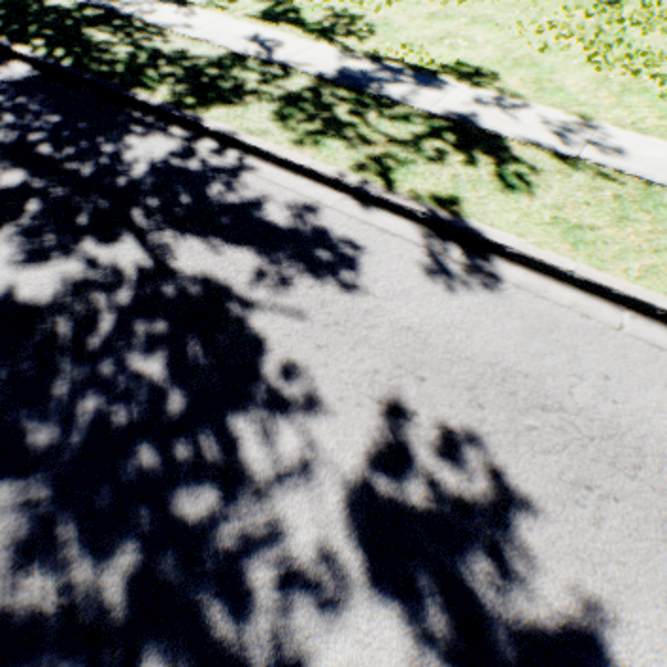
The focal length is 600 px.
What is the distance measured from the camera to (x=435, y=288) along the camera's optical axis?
17.7ft

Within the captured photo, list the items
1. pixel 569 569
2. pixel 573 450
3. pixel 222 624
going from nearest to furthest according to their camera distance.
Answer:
pixel 222 624
pixel 569 569
pixel 573 450

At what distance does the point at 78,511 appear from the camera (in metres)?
3.54

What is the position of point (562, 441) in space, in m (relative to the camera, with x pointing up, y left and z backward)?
(-0.66, -1.46, -4.51)

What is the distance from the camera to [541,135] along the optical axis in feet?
24.4

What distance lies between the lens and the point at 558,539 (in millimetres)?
4019

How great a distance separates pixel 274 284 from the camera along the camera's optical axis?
5124mm

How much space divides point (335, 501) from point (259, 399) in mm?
837

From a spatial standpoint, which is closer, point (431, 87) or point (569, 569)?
point (569, 569)

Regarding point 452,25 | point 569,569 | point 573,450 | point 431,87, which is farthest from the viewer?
point 452,25

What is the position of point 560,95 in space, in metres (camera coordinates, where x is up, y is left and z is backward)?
(3.34, -3.09, -8.58)

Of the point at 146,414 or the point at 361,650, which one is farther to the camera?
the point at 146,414

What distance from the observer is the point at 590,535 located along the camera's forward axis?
4.07 meters

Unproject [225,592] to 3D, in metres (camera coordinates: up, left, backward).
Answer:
(-1.34, 0.60, -3.43)

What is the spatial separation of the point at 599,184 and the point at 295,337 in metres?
4.01

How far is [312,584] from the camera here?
11.7 ft

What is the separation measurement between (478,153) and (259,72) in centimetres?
316

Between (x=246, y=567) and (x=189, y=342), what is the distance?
165 centimetres

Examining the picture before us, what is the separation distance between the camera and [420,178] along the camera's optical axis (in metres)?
6.40

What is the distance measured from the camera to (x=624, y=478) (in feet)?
14.4

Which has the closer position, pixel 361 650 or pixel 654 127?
pixel 361 650

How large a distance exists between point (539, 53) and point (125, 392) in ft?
28.7

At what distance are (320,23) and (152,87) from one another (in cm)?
397
